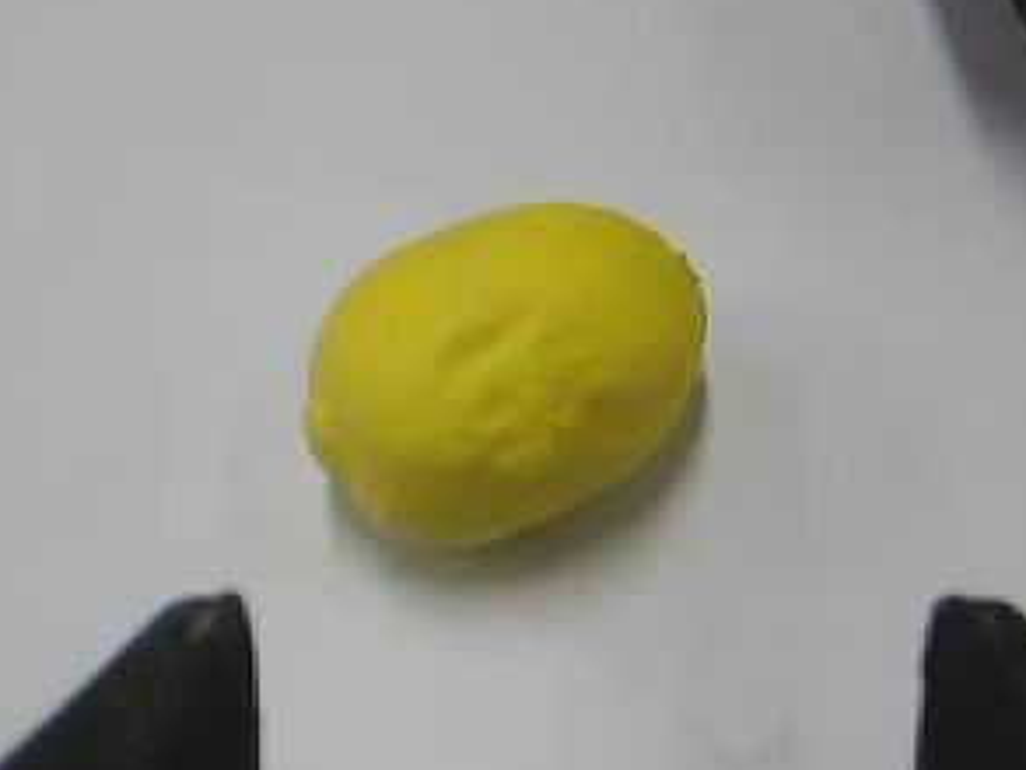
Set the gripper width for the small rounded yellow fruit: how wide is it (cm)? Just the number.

8.4

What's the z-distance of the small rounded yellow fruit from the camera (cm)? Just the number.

32.4

